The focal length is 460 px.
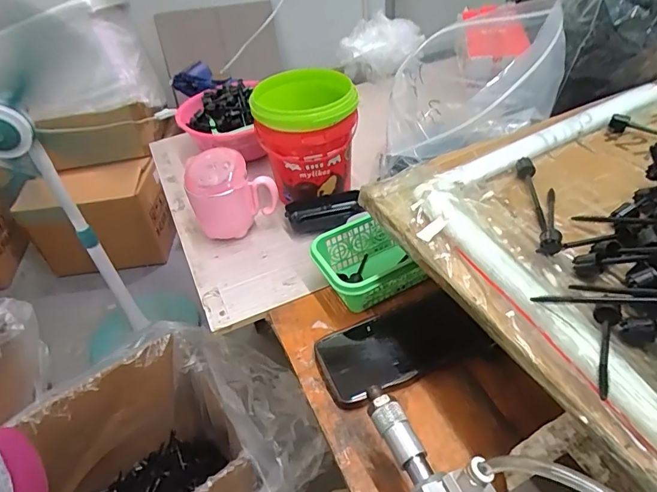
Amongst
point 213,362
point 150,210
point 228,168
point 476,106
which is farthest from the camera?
point 150,210

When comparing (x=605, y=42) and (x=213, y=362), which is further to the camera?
(x=213, y=362)

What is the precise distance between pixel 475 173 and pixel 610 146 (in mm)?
142

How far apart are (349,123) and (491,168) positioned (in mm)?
206

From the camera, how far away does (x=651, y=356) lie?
0.906 feet

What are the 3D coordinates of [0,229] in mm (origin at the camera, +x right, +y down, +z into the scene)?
(-1156, -58, 1612)

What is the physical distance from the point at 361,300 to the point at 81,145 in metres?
0.89

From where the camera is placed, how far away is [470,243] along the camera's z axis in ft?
1.14

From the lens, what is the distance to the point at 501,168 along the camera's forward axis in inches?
16.65

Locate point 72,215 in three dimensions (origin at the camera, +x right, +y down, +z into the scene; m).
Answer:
(-0.612, -0.072, 1.093)

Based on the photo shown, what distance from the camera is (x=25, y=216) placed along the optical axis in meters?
1.50

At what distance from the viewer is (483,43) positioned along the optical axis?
2.790 ft

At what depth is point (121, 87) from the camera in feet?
4.75

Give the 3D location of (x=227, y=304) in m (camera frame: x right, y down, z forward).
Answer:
(-0.116, 0.067, 0.522)

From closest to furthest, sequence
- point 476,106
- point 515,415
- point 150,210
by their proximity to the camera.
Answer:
point 515,415 < point 476,106 < point 150,210

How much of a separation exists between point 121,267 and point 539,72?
1582 millimetres

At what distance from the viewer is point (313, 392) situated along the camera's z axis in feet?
1.42

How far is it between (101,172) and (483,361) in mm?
1460

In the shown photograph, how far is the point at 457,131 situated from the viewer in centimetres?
49.1

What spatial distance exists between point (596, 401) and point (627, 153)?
10.97 inches

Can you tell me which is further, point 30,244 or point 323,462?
point 30,244

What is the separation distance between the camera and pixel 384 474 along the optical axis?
368 millimetres

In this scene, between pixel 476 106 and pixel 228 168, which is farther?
pixel 228 168
